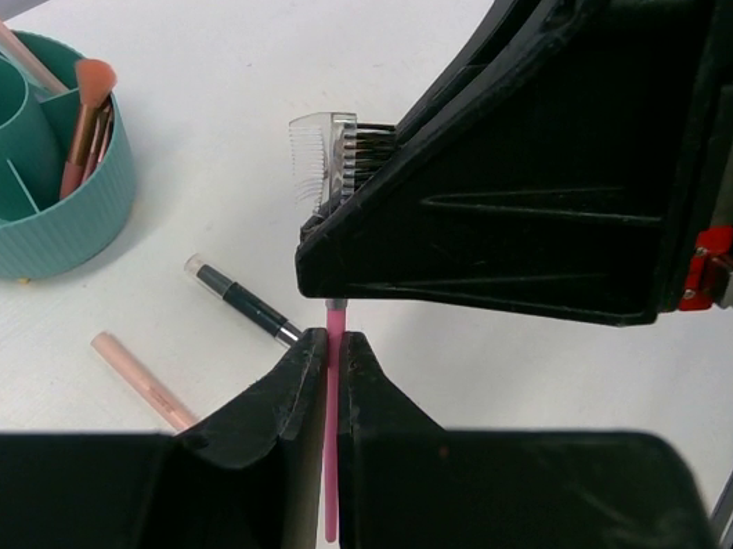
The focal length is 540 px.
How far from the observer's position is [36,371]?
0.353 m

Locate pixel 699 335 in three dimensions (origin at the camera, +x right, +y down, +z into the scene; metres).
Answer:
(0.291, 0.053, 0.473)

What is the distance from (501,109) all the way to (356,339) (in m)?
0.062

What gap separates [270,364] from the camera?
1.269ft

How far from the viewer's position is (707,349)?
18.45 inches

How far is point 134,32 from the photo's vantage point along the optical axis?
48.2 cm

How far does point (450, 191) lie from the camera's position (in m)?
0.114

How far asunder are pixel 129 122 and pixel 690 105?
1.452 ft

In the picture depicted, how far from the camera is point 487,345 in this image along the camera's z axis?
42.7 centimetres

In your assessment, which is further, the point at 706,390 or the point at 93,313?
the point at 706,390

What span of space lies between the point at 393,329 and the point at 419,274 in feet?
0.976

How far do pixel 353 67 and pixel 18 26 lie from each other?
29.5 cm

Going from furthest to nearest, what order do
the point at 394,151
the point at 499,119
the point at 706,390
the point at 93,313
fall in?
1. the point at 706,390
2. the point at 93,313
3. the point at 394,151
4. the point at 499,119

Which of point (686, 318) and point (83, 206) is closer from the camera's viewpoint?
point (83, 206)

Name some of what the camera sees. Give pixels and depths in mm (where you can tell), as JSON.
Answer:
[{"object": "round teal divided cup", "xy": [50, 224], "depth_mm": 313}, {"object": "clear comb", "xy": [322, 158]}]

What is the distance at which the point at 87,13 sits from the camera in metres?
0.480

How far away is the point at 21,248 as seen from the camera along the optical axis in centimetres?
31.7

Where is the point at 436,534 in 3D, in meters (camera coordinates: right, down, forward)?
(0.004, 0.015, 0.031)
